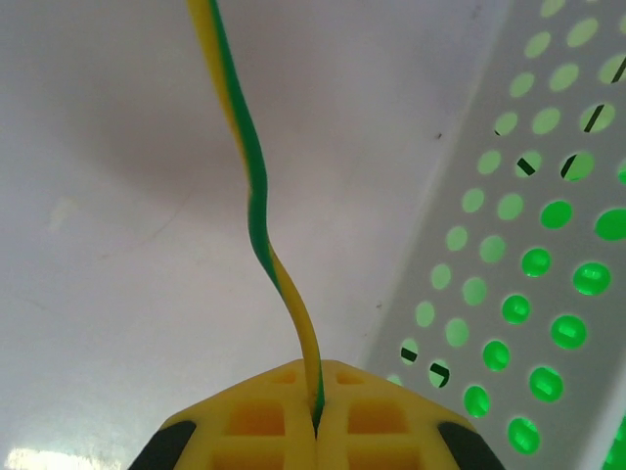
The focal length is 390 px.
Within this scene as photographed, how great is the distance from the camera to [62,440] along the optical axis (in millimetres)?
119

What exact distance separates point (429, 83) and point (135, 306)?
0.415 feet

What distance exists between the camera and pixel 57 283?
0.110m

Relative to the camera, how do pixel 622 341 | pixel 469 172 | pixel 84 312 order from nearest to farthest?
pixel 622 341 → pixel 84 312 → pixel 469 172

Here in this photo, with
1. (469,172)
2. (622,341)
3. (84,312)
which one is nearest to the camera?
(622,341)

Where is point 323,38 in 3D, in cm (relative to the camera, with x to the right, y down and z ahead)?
(0.4, -6.4, 12.3)

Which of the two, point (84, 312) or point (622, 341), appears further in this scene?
point (84, 312)

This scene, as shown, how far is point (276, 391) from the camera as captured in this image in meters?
0.075

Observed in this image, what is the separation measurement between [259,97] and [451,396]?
0.361ft

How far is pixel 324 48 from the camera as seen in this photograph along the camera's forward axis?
124mm

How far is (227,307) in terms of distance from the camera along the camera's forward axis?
13.0 cm

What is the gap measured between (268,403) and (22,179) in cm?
8.8

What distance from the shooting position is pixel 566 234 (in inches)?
4.11

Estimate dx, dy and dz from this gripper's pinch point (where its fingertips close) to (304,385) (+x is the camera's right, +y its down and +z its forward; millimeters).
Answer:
(-3, -4, -16)

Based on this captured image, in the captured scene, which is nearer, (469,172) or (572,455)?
(572,455)

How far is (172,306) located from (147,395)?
31mm

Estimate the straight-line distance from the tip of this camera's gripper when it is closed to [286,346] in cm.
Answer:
4.9

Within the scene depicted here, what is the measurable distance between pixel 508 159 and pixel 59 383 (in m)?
0.158

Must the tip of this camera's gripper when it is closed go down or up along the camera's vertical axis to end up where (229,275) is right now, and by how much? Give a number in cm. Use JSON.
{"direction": "up", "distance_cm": 2.1}

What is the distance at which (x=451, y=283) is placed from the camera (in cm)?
13.2

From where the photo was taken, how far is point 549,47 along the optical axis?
4.99 inches

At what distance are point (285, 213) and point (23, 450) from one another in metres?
0.107

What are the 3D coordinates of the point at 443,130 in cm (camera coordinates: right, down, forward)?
(5.0, -4.0, 14.6)

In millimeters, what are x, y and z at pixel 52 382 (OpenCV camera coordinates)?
(-78, 43, 115)

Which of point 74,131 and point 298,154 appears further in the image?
point 298,154

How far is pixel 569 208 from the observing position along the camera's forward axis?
0.106 meters

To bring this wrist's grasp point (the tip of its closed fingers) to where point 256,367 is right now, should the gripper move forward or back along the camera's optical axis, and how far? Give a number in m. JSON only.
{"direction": "forward", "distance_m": 0.045}
